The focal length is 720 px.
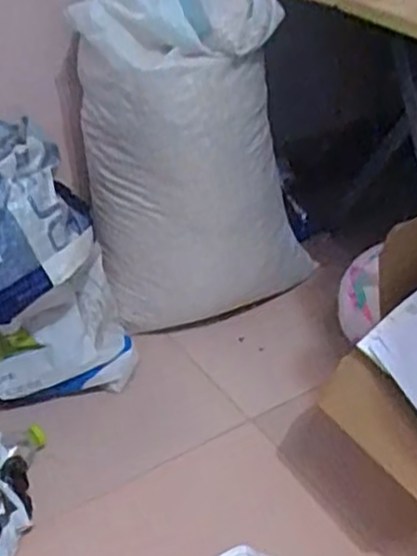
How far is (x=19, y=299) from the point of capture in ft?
3.115

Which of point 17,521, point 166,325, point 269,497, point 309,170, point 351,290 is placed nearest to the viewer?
point 17,521

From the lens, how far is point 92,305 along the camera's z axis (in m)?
1.152

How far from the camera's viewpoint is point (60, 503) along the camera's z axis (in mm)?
983

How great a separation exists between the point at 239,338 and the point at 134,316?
0.605 ft

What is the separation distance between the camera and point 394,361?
852 mm

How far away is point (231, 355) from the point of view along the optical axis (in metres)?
1.212

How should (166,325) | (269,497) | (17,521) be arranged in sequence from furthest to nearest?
(166,325) → (269,497) → (17,521)

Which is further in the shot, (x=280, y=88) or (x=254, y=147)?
(x=280, y=88)

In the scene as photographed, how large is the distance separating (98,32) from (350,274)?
50.4 centimetres

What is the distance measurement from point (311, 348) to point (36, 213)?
1.702ft

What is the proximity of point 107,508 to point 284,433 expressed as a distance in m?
0.287

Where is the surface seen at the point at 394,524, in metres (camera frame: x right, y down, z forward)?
(0.251, 0.334, 0.958)

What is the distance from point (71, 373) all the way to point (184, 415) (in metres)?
0.188

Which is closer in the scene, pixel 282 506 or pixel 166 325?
pixel 282 506

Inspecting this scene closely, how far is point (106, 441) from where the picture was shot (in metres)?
1.085

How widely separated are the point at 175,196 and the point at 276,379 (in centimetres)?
32.9

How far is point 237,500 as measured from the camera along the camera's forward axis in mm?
995

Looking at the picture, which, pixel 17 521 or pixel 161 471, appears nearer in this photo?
pixel 17 521

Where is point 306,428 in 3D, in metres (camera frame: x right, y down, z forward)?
(0.147, 0.227, 1.079)

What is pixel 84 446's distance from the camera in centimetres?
107.6

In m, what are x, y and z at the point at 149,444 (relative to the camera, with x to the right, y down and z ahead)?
(-0.089, 0.254, 1.081)

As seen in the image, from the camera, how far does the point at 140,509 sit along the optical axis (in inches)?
38.82
